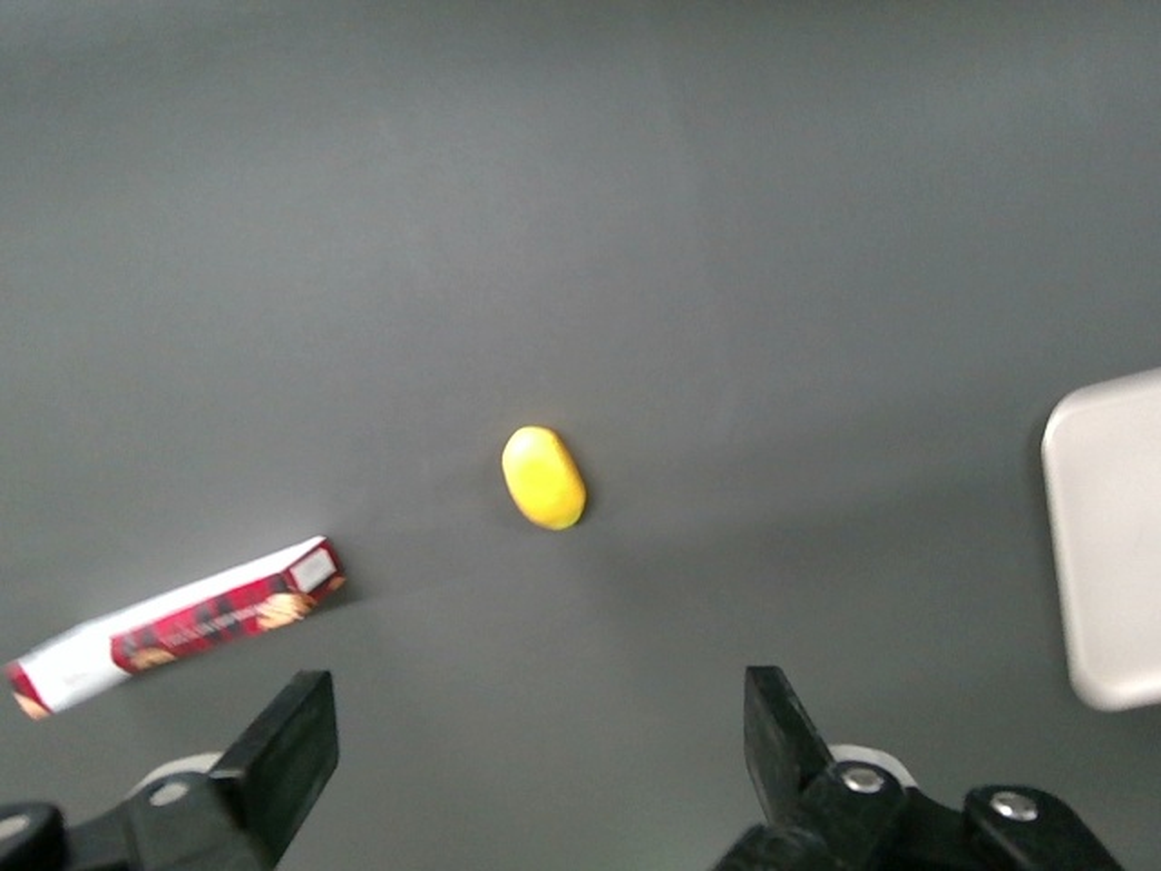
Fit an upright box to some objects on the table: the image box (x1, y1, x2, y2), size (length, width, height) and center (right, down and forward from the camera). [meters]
red white box: [5, 537, 345, 719], [0.264, 0.053, 0.085], [-0.324, 0.148, 0.564] m

